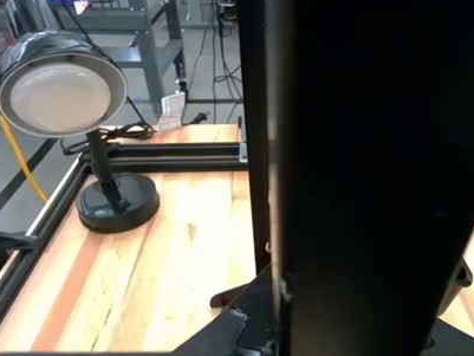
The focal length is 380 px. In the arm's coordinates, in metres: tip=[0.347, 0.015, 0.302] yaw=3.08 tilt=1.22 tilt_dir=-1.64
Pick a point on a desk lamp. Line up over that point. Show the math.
Desk lamp: pixel (60, 91)
Where the gripper would land: below the picture
Offset right in the picture ~ -0.249 m
Offset up in the picture ~ 0.323 m
Picture right, in the arm's axes = (cos(yaw), sin(yaw)) = (cos(3.08), sin(3.08)) = (-0.998, 0.062)
Picture up, in the arm's axes = (-sin(yaw), cos(yaw)) = (-0.062, -0.998)
Move = offset right * picture right + offset up * picture up = -0.249 * (-0.998, 0.062) + 0.323 * (-0.062, -0.998) = (0.228, -0.338) m
New position = tip + move = (0.347, 0.015) + (0.228, -0.338) = (0.575, -0.323) m
Distance to move = sqrt(0.228**2 + (-0.338)**2) = 0.408 m
Lined up already (within 0.02 m)? 0.408 >= 0.02, so no
